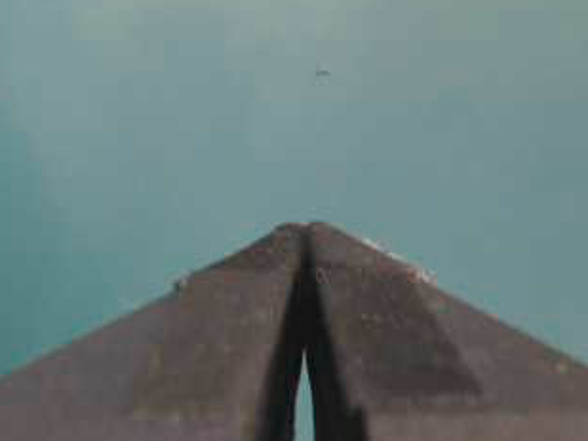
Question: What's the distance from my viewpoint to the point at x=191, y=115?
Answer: 0.253 m

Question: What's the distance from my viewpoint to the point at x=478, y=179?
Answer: 0.253 m

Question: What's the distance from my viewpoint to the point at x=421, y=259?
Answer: 0.245 m

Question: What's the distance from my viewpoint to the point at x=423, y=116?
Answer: 0.258 m

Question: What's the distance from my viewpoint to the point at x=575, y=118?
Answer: 0.261 m

